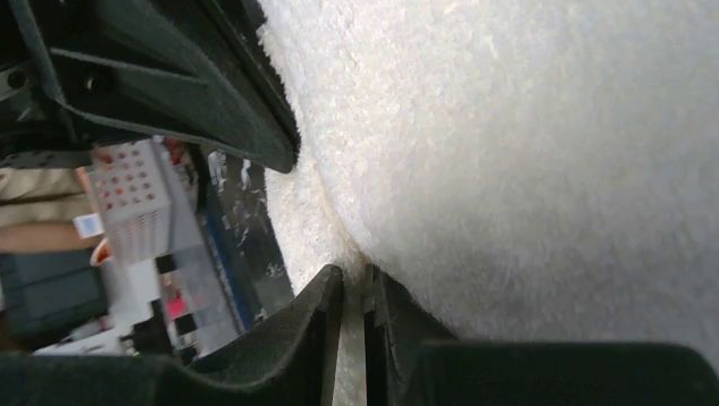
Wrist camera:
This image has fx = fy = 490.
**Which is closer: the spot at pixel (x=139, y=9), the spot at pixel (x=390, y=320)? Use a full sentence.**
Looking at the spot at pixel (x=139, y=9) and the spot at pixel (x=390, y=320), what sits nearer the lens is the spot at pixel (x=390, y=320).

**Depth of the spot at pixel (x=703, y=268) from the viewer? Use a full sentence.**
The picture puts the spot at pixel (x=703, y=268) at a depth of 0.068 m.

**Need to know the nearer one: the spot at pixel (x=669, y=119) or the spot at pixel (x=168, y=52). Use a full sentence.**
Between the spot at pixel (x=168, y=52) and the spot at pixel (x=669, y=119), the nearer to the camera turns out to be the spot at pixel (x=669, y=119).

**Does the spot at pixel (x=466, y=177) fall at a range of less than 0.052 m from the camera?**
No.

